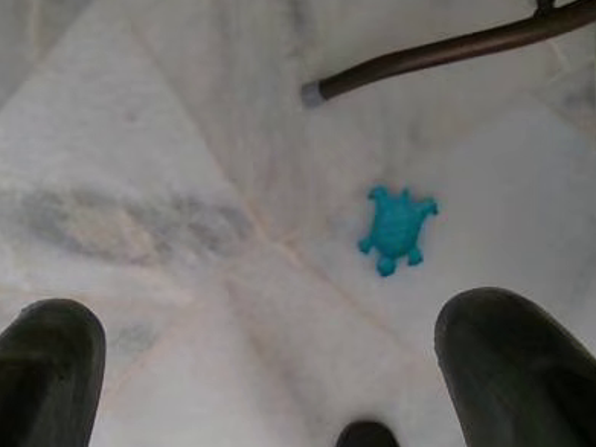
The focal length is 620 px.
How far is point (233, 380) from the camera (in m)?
0.650
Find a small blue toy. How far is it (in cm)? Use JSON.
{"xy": [395, 229], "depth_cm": 62.5}
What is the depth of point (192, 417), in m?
0.652
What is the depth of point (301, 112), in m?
0.667
